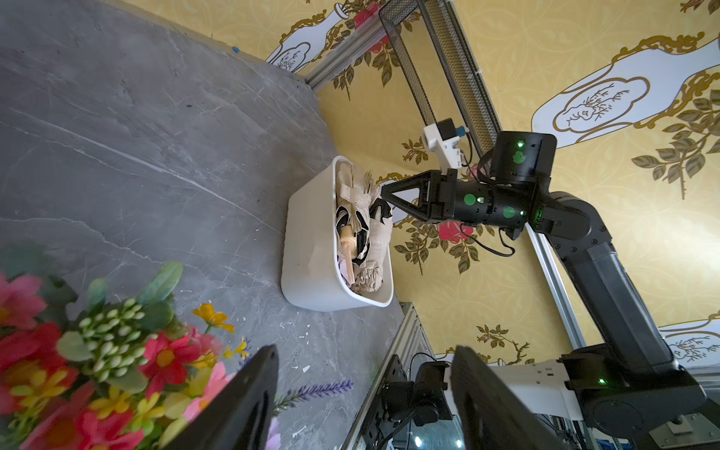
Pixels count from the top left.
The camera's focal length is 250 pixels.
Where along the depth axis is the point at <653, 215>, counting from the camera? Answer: 21.6 in
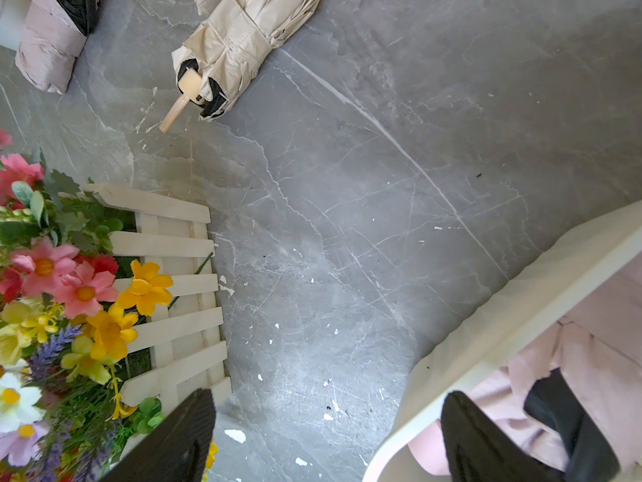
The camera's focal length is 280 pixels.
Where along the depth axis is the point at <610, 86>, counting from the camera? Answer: 8.5 in
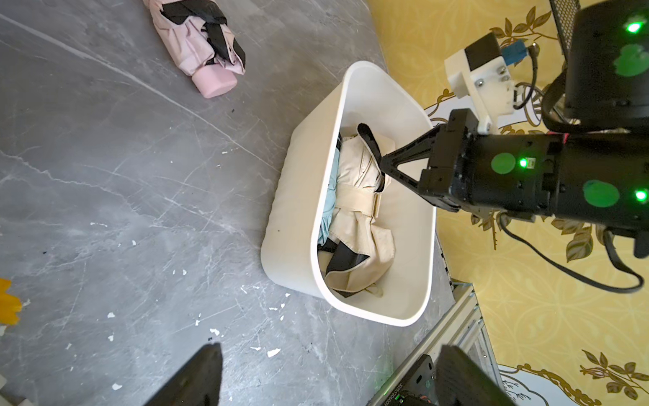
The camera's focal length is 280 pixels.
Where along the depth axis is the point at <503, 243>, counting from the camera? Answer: 22.0 in
